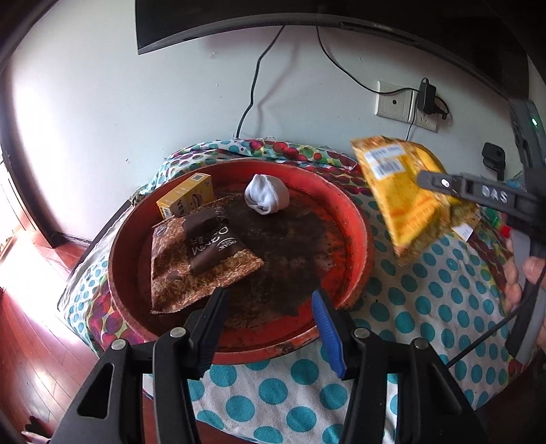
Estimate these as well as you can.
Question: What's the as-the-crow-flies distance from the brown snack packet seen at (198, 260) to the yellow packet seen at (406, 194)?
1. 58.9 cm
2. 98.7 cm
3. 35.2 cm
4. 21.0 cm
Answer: 4

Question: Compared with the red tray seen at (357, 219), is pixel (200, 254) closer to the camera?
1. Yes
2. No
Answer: 1

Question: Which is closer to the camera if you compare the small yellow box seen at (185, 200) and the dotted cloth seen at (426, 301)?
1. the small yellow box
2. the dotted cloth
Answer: 2

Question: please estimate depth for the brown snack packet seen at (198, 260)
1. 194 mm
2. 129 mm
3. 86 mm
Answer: 1

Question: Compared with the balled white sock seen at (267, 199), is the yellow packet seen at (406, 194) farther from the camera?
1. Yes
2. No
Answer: 2

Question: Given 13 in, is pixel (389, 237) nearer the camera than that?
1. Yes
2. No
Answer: 1

